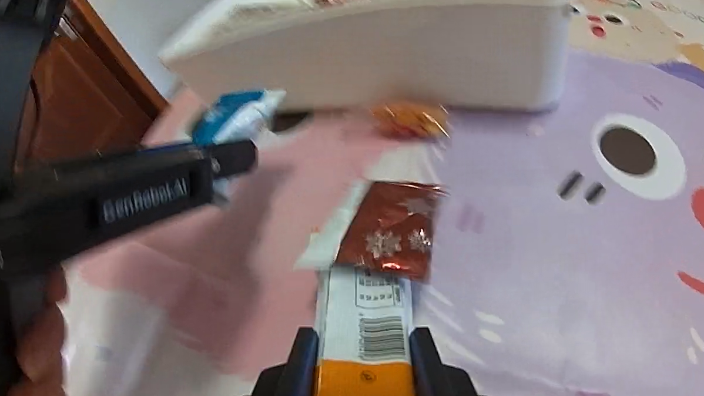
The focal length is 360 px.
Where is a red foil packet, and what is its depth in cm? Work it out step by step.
Pixel: (397, 234)
Edges: (352, 218), (433, 234)
Span in pixels = sqrt((433 - 352)**2 + (234 - 218)**2) = 83 px
Real span ~ 3.3 cm
Distance = focal length * real span / span in pixels = 360 * 3.3 / 83 = 14.3 cm
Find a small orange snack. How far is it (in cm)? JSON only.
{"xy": [412, 119], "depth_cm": 20.3}
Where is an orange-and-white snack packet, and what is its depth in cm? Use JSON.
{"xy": [368, 369], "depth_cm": 10.2}
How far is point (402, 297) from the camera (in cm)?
12.8
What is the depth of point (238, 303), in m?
0.191
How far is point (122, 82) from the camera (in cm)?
155.6
